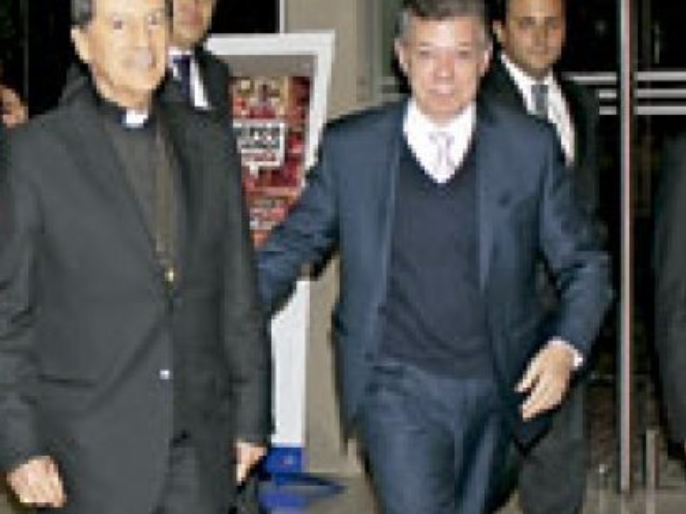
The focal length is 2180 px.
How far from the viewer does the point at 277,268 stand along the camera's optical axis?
4710 mm

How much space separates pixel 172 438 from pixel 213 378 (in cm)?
16

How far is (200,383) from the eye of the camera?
13.4 ft

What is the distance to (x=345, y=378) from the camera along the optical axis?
461 centimetres

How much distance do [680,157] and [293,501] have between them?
3.57 m

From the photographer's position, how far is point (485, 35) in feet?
15.0

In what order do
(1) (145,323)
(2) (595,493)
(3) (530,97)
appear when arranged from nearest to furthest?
(1) (145,323)
(3) (530,97)
(2) (595,493)

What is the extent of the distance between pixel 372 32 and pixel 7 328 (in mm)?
4718

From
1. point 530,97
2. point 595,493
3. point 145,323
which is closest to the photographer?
point 145,323

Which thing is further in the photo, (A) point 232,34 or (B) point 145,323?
(A) point 232,34

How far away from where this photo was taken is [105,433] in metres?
4.00

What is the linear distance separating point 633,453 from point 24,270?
4.68 meters

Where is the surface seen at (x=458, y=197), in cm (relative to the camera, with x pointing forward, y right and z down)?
(456, 24, -12)

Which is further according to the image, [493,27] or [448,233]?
[493,27]

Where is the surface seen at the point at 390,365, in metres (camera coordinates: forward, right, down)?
(4.57, 0.10, 0.23)

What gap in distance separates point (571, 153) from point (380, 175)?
5.24 feet

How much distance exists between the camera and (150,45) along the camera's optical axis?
4025 millimetres

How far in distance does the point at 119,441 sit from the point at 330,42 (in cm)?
409

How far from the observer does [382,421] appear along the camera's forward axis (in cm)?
456

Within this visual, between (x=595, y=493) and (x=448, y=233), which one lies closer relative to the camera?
(x=448, y=233)

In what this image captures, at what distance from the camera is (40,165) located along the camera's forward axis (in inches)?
158

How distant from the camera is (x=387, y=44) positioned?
8.60m

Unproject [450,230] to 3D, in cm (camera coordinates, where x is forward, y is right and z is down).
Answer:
(454, 22, -6)
